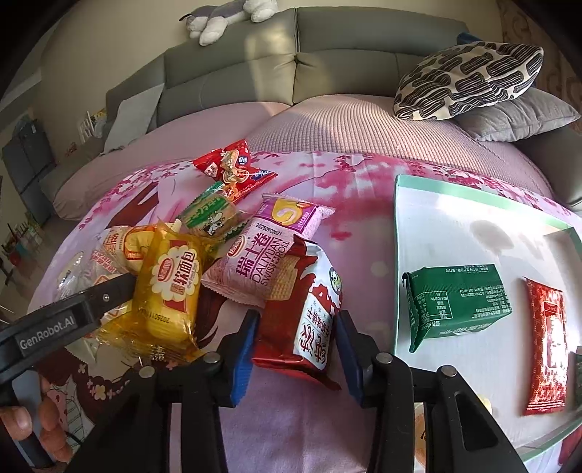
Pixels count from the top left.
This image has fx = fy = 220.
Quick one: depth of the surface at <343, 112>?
15.4 in
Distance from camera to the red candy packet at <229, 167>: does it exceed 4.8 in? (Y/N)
Y
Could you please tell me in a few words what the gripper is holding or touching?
A shiny reddish-brown packet
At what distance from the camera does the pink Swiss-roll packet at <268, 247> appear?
5.7 in
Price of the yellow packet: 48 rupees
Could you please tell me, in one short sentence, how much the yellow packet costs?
The yellow packet costs 48 rupees.
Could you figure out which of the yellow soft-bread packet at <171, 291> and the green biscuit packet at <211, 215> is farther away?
the green biscuit packet
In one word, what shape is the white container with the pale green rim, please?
Rectangular
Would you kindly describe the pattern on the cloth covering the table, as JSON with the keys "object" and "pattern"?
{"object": "tablecloth", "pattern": "floral"}
